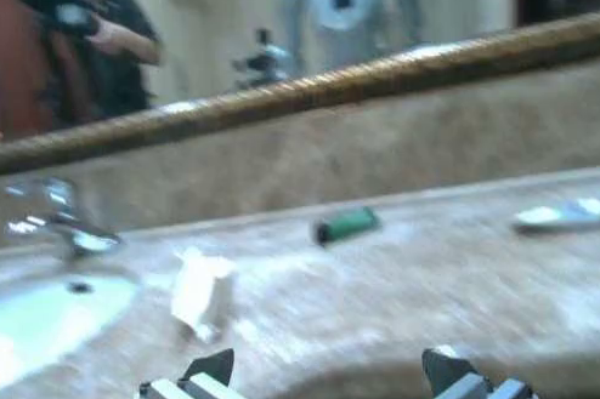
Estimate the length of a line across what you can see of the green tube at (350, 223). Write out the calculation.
Actual span ≈ 9.8 cm
Edges: (314, 236), (375, 215)
Span in pixels = √((375 - 314)² + (236 - 215)²) = 65 px
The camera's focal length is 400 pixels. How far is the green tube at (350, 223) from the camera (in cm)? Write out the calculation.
Distance from the camera = focal length × actual span / span in pixels = 400 × 9.8 / 65 = 60.3 cm
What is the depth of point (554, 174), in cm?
63.1
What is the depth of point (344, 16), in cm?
141.0
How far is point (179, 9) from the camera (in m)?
2.736
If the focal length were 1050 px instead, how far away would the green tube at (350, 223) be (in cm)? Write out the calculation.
Distance from the camera = focal length × actual span / span in pixels = 1050 × 9.8 / 65 = 158.3 cm
